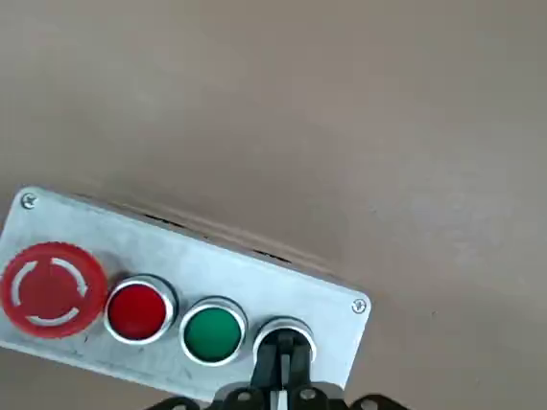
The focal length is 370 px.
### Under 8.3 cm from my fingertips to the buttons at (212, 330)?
yes

